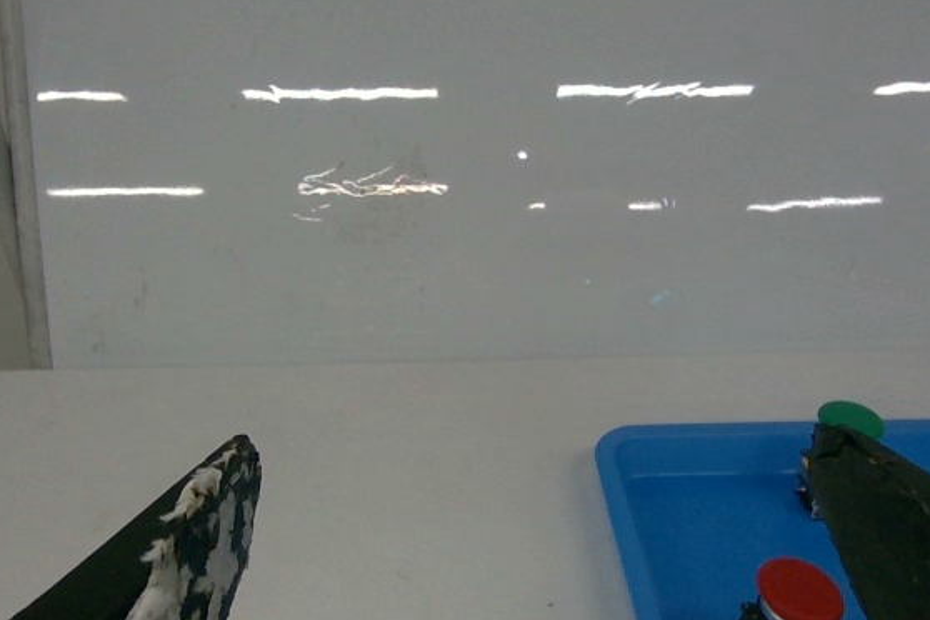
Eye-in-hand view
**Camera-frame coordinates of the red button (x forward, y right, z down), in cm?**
(31.3, 14.2, 13.4)

